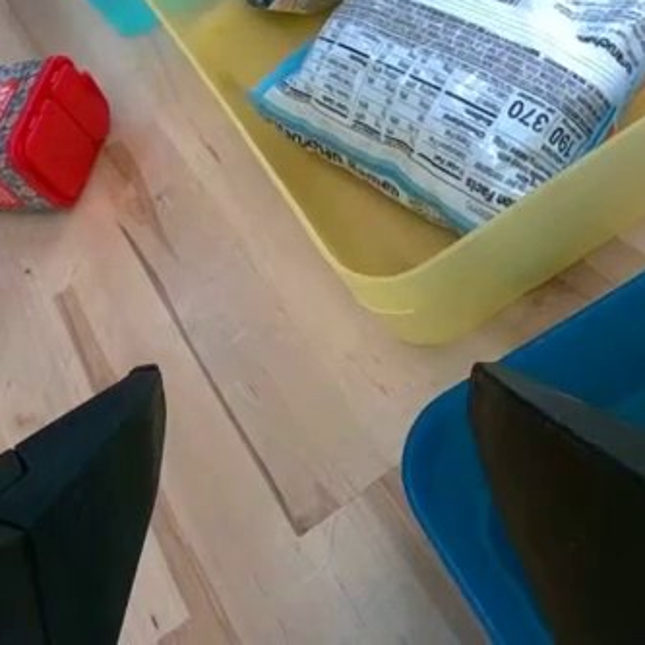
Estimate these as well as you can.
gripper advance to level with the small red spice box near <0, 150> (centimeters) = 18.9
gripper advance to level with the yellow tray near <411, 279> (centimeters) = 5.4
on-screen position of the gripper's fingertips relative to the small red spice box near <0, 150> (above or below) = below
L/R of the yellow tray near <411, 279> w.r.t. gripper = right
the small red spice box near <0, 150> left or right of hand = left
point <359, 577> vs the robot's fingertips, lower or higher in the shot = lower
